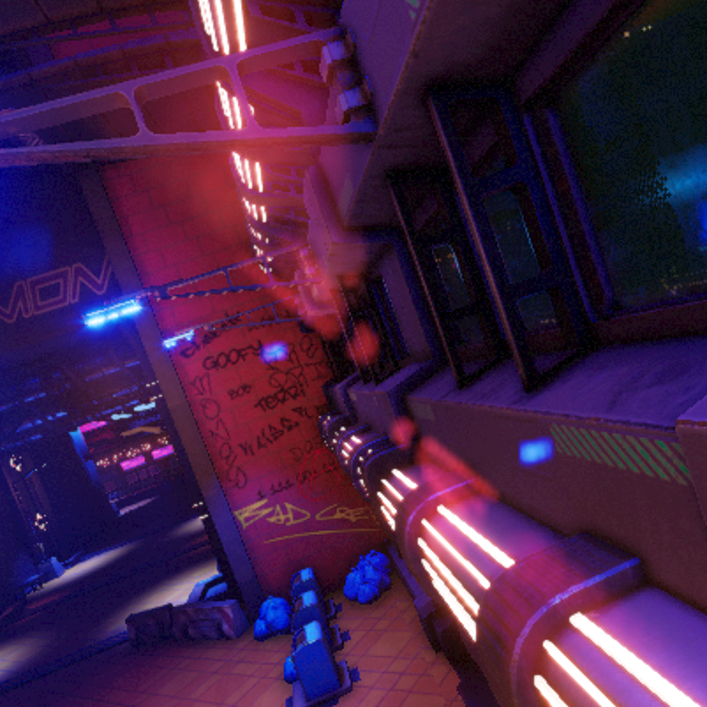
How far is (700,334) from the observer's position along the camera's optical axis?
2.11 metres

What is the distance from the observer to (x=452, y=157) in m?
2.87

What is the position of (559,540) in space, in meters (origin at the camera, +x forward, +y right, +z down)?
(2.64, 1.01, 0.92)

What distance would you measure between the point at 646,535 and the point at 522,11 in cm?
207

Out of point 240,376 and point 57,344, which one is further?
point 57,344

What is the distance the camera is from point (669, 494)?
1715 mm

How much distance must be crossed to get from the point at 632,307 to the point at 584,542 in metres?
1.14

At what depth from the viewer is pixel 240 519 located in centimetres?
1499

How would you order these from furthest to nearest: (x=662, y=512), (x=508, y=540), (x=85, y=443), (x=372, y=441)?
(x=85, y=443) → (x=372, y=441) → (x=508, y=540) → (x=662, y=512)

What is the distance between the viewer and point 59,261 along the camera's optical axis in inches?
659

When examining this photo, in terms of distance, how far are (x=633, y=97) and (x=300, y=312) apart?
1109 cm

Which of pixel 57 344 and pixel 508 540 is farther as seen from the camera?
pixel 57 344

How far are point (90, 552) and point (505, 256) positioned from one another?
1506 inches

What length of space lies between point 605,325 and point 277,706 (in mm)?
10925

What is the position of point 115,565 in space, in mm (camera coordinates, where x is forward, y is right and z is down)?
(29077, -12188, 10981)

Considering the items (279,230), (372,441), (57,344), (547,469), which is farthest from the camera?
(57,344)

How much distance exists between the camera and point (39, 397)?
20.2 m

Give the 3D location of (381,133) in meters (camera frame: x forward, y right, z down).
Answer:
(3.37, 0.17, -1.26)

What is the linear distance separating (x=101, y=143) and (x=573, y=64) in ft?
7.93

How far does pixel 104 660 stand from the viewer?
16.4 meters

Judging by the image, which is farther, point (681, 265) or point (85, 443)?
point (85, 443)

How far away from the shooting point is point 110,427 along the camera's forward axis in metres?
51.6

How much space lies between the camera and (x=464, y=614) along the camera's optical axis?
2.83 meters
